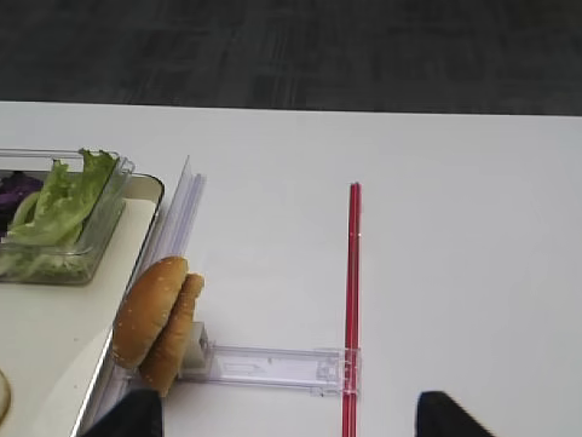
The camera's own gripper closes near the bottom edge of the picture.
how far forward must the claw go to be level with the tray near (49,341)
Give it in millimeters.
Approx. 321 mm.
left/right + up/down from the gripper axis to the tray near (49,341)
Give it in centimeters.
You'd move 19.0 cm to the left and 15.1 cm down.
